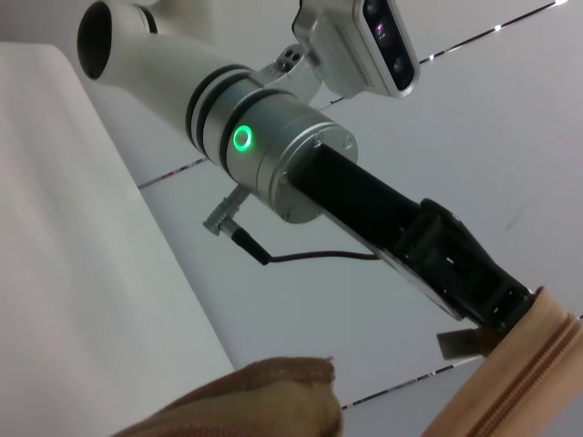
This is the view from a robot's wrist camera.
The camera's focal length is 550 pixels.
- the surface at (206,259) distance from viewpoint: 74 centimetres
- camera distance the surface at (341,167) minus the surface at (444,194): -48 centimetres
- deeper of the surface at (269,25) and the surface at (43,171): The surface at (269,25)
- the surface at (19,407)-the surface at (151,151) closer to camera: The surface at (19,407)
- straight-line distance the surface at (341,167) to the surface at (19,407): 25 centimetres
